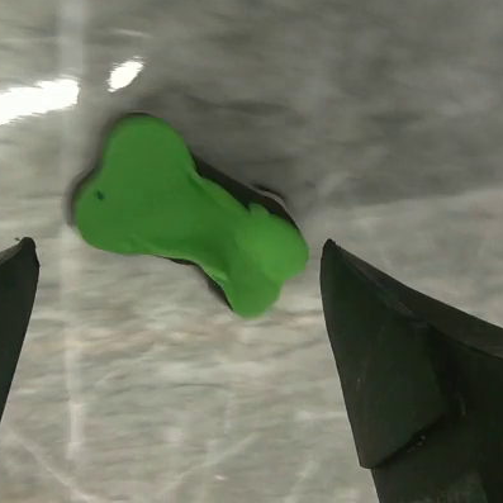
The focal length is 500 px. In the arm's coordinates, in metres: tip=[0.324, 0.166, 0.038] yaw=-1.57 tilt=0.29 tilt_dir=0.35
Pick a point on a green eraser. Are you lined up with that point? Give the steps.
Green eraser: pixel (146, 202)
Going straight down, the gripper lands at: (177, 252)
Gap right in the picture ≈ -0.009 m
Gap up in the picture ≈ 0.018 m
Picture right, in the arm's axes = (cos(yaw), sin(yaw)) = (cos(-1.57), sin(-1.57)) = (0.001, -1.000)
Picture up, in the arm's axes = (-sin(yaw), cos(yaw)) = (1.000, 0.001)
Move = gap right * picture right + gap up * picture up = -0.009 * (0.001, -1.000) + 0.018 * (1.000, 0.001) = (0.018, 0.009) m
Goal = tip + move = (0.324, 0.166) + (0.018, 0.009) = (0.342, 0.175) m
Length of the move = sqrt(0.018^2 + 0.009^2) = 0.02012 m
Lined up (within 0.02 m)? 0.02012 >= 0.02, so no
